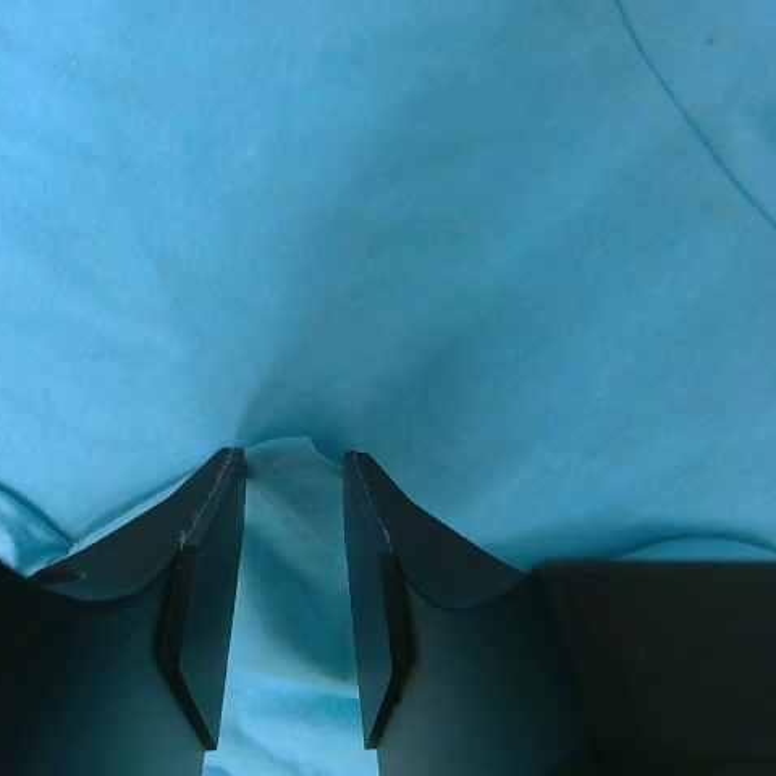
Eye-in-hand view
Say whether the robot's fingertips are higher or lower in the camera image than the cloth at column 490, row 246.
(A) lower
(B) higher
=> A
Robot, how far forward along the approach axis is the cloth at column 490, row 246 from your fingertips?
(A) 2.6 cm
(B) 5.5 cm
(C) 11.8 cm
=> A
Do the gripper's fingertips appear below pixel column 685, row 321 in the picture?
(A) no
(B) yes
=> B
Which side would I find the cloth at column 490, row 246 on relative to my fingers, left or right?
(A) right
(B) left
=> A
